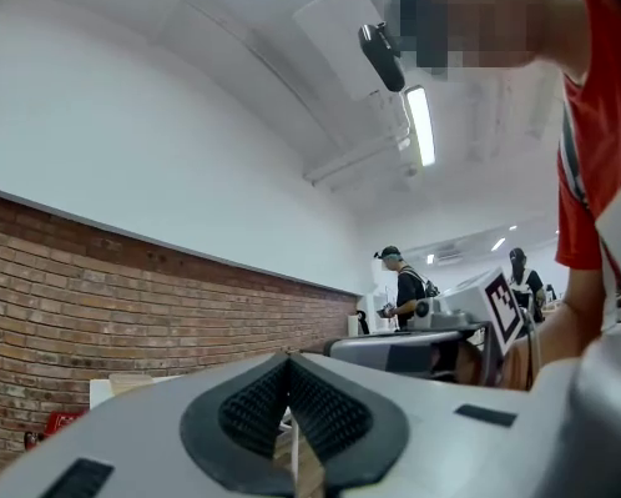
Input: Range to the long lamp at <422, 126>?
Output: roughly 1.86 metres
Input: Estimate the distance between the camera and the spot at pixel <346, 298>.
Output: roughly 3.05 metres
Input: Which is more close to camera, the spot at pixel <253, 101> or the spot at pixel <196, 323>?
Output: the spot at pixel <196, 323>
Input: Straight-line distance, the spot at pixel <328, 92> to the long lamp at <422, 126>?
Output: roughly 1.13 metres
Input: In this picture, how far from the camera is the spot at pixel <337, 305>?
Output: roughly 2.71 metres
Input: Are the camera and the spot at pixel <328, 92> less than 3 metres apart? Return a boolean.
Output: true
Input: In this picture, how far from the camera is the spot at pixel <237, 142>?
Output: roughly 1.50 metres
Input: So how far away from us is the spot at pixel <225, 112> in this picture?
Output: roughly 1.44 metres
